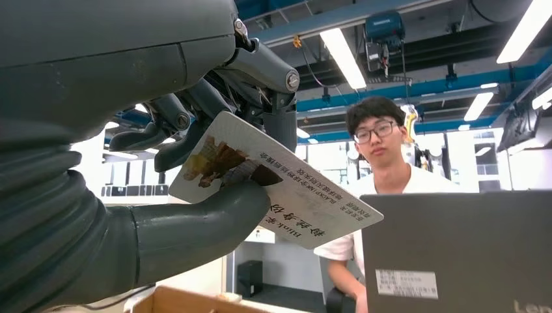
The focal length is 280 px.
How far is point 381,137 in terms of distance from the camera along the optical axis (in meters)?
0.835

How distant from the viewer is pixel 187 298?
0.310m

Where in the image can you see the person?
(378, 162)

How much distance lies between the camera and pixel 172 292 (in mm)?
319

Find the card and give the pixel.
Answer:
(273, 188)
